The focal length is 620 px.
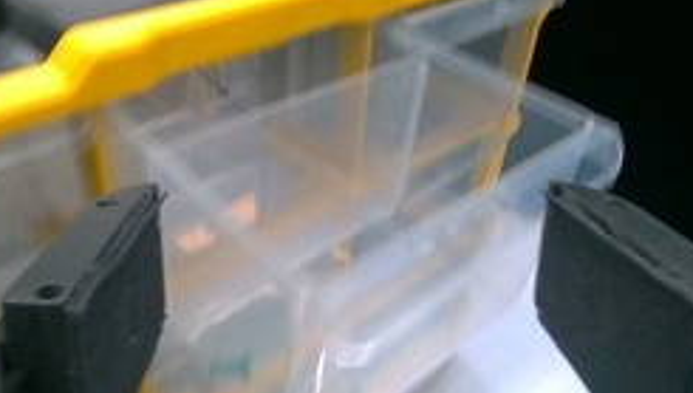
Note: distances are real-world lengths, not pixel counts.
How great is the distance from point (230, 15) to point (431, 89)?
8.3cm

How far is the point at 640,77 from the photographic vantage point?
90.4 cm

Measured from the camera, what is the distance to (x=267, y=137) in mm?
193

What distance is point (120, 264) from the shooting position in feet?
0.262

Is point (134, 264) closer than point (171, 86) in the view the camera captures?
Yes

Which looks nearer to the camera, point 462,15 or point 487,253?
point 487,253

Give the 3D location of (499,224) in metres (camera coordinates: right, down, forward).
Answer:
(0.038, 0.007, 0.161)

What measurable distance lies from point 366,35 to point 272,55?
43mm

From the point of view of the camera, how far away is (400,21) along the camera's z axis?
0.799ft

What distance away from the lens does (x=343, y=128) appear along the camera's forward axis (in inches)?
8.57

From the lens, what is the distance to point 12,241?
7.12 inches

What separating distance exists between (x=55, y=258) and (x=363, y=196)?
0.585ft

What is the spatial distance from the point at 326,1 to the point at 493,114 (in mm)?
71

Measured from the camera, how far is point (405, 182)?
0.864 ft

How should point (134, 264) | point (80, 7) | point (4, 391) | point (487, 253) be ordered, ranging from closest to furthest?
point (4, 391) < point (134, 264) < point (487, 253) < point (80, 7)

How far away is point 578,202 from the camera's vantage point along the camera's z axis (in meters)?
0.100

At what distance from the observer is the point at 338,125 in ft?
0.704

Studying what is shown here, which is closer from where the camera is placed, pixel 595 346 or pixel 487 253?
pixel 595 346

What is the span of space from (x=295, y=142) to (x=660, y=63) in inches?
32.41

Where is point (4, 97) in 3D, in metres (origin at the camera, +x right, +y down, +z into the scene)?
(-0.088, -0.026, 0.150)

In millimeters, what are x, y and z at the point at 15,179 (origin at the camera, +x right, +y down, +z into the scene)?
(-97, -5, 171)

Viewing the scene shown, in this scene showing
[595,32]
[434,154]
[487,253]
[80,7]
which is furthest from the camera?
[595,32]

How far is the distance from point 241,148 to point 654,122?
0.871 metres
